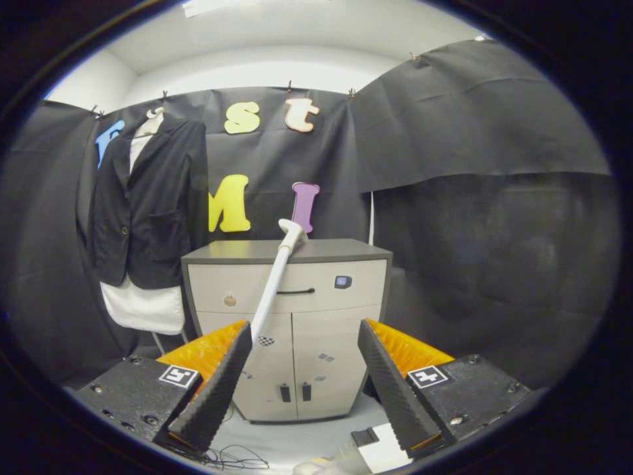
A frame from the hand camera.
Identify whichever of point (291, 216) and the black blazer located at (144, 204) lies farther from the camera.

point (291, 216)

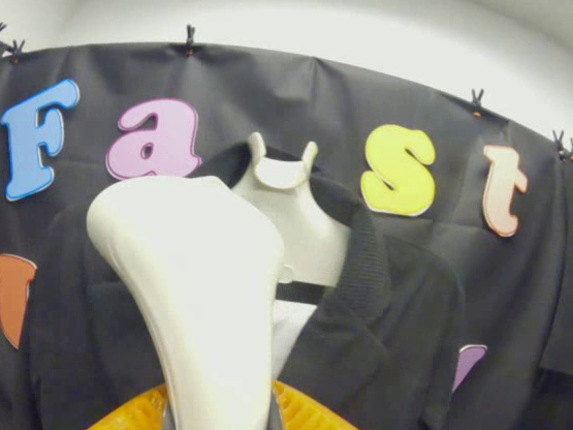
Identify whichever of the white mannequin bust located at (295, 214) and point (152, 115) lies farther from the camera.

point (152, 115)

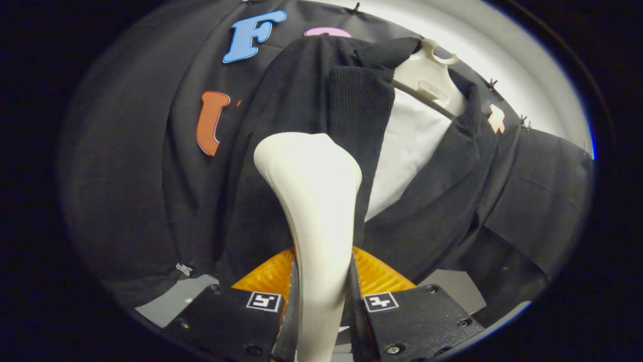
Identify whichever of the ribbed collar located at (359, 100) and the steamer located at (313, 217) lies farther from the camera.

ribbed collar

